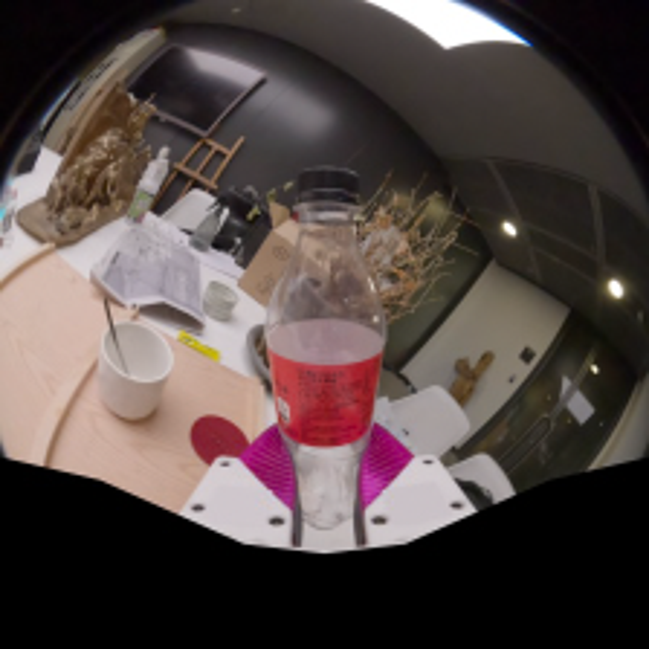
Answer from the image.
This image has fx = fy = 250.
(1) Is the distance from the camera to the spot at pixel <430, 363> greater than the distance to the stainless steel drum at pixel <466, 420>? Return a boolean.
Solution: I can't tell, because I don't see any stainless steel drum.
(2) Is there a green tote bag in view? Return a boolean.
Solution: false
